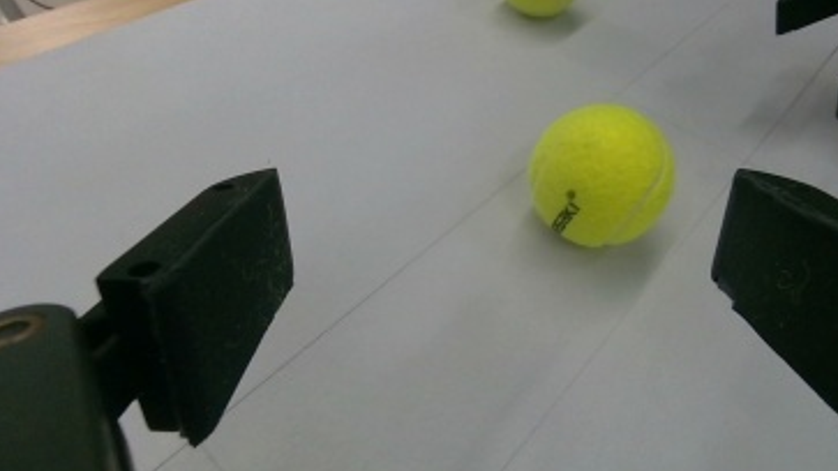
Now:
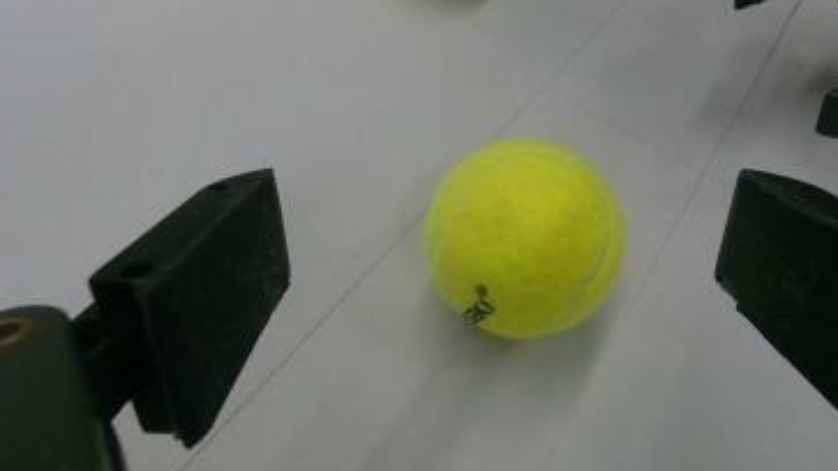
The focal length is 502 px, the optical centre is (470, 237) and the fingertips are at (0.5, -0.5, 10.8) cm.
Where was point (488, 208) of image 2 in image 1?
[579, 138]
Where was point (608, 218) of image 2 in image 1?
[663, 152]
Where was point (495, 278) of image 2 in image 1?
[582, 183]
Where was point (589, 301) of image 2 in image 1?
[648, 211]
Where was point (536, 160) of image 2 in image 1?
[613, 111]
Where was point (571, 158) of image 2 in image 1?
[638, 115]
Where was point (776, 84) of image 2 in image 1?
[815, 104]
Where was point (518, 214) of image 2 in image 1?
[600, 141]
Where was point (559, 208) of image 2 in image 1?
[629, 139]
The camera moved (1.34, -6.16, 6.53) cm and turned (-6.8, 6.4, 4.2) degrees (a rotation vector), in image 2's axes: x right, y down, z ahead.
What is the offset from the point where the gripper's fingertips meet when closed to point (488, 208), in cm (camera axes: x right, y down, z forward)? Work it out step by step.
In image 1: (579, 138)
Lens distortion: small
Corrected for the turn = (579, 138) rotated by (6.8, -6.4, -4.2) degrees = (514, 71)
Disparity in y = 71 - 208 = -137 px
Pixels from centre = 71 - 237 = -166 px
Depth = (focal length * move down - pixels from centre * move ahead) / disparity = (502 * (-6.16) - (-166) * 6.53) / (-137) = (-3092.32 - (-1083.98)) / (-137) = -2008.34 / (-137) = 14.7 cm
Right of the camera = (x - centre x) * depth / focal length = (488 - 470) * 14.7 / 502 = 0.5 cm
Down from the camera = (y - centre y) * depth / focal length = (208 - 237) * 14.7 / 502 = -0.8 cm
From the fingertips = (right, down, depth) - fingertips = (0.5, -0.8, 14.7) - (0.5, -0.5, 10.8) = (0.0, -0.3, 3.9) cm
Is that point where the fingertips would close? no
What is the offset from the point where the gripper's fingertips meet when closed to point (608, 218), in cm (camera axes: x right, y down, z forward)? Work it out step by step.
In image 1: (663, 152)
Lens distortion: small
Corrected for the turn = (663, 152) rotated by (6.8, -6.4, -4.2) degrees = (597, 81)
Disparity in y = 81 - 218 = -137 px
Pixels from centre = 81 - 237 = -156 px
Depth = (focal length * move down - pixels from centre * move ahead) / disparity = (502 * (-6.16) - (-156) * 6.53) / (-137) = (-3092.32 - (-1018.68)) / (-137) = -2073.64 / (-137) = 15.1 cm
Right of the camera = (x - centre x) * depth / focal length = (608 - 470) * 15.1 / 502 = 4.2 cm
Down from the camera = (y - centre y) * depth / focal length = (218 - 237) * 15.1 / 502 = -0.6 cm
From the fingertips = (right, down, depth) - fingertips = (4.2, -0.6, 15.1) - (0.5, -0.5, 10.8) = (3.7, -0.1, 4.3) cm
Is that point where the fingertips would close? no
